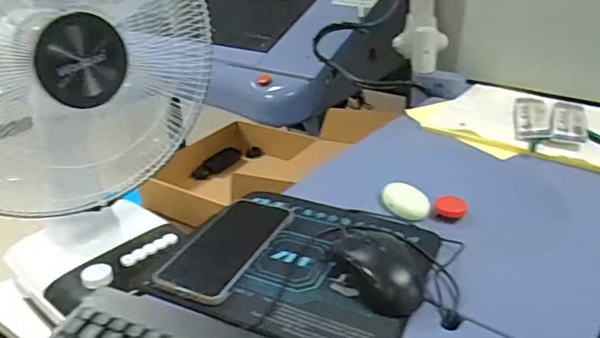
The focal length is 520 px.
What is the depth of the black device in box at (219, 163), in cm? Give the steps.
Edge pixels: (192, 178), (239, 150)
Physical size ≈ 14.0 cm
Size in the image = √((239 - 192)² + (178 - 150)²) = 55 px
Depth = focal length · physical size / size in the image = 520 · 14.0 / 55 = 132.4 cm
